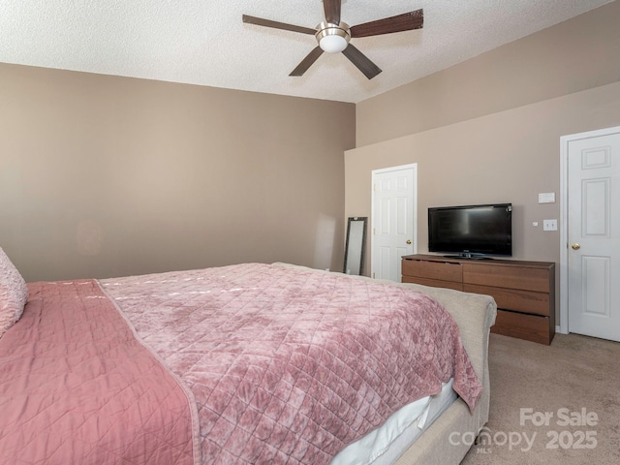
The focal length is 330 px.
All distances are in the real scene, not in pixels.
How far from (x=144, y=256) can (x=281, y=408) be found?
370cm

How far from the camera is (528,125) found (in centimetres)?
351

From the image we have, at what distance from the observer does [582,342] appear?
3051 millimetres

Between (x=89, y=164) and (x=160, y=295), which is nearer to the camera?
(x=160, y=295)

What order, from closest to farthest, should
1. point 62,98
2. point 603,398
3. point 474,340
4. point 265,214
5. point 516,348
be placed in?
point 474,340
point 603,398
point 516,348
point 62,98
point 265,214

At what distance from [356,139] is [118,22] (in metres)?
3.68

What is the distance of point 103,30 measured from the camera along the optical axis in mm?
3113

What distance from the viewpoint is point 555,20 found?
343 centimetres

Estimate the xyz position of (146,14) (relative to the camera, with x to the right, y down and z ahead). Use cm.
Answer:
(-146, -196, 293)

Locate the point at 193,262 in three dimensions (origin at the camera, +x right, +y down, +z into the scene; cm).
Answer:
(-153, 39, 429)

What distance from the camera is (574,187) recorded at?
3240mm

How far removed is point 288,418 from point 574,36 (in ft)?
14.9

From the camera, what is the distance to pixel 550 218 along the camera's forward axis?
3383mm

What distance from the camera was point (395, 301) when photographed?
1497 mm

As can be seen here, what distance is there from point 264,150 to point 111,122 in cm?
192

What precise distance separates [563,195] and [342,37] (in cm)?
268

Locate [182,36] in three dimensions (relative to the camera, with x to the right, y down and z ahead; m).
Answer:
(-1.29, -1.98, 3.29)

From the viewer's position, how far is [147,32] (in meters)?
3.20

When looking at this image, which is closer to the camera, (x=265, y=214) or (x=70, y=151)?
(x=70, y=151)

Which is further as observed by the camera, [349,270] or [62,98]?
[349,270]

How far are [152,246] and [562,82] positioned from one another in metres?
5.01

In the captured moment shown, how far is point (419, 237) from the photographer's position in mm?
4539

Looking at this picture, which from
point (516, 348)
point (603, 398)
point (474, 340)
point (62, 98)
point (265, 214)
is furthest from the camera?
point (265, 214)
